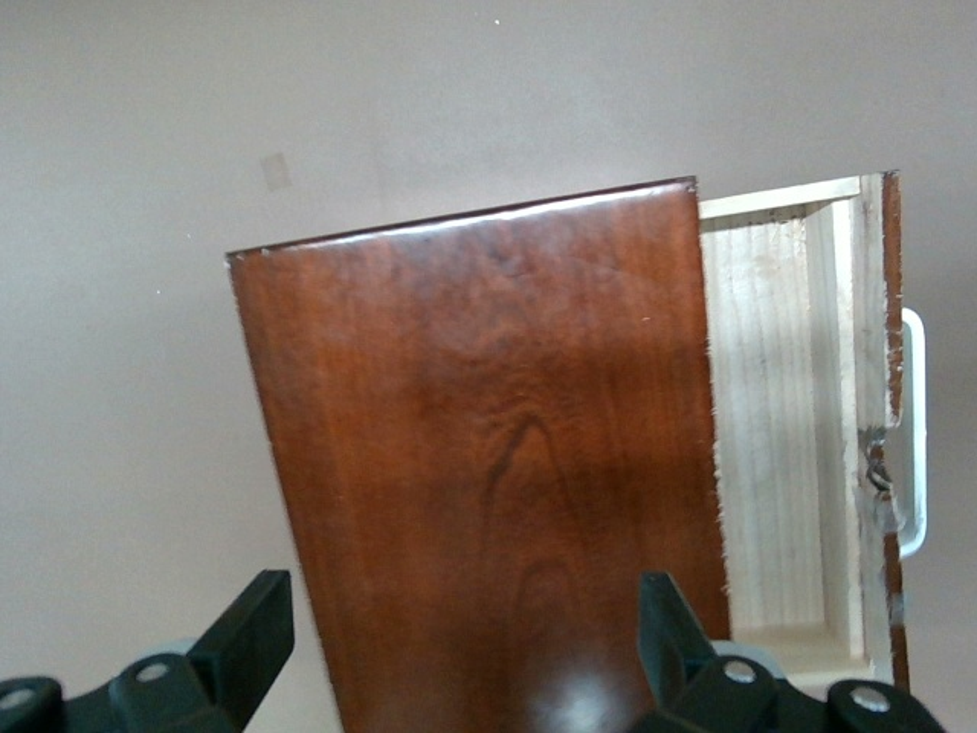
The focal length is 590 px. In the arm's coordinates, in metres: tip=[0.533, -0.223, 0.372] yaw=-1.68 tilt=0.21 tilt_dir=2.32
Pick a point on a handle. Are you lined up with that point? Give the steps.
Handle: pixel (918, 416)
Spot straight below the gripper: (516, 409)
Offset right in the picture: about 0.234 m
Offset up in the picture: about -0.013 m
Picture right, in the arm's axes = (cos(yaw), sin(yaw)) = (cos(-1.68), sin(-1.68)) = (-0.109, -0.994)
Picture up, in the arm's axes = (-sin(yaw), cos(yaw)) = (0.994, -0.109)
Move = offset right * picture right + offset up * picture up = 0.234 * (-0.109, -0.994) + (-0.013) * (0.994, -0.109) = (-0.038, -0.231) m
Goal = tip + move = (0.533, -0.223) + (-0.038, -0.231) = (0.495, -0.454) m
Distance to move = sqrt((-0.038)^2 + (-0.231)^2) = 0.234 m
Lined up (within 0.02 m)? 0.234 >= 0.02, so no
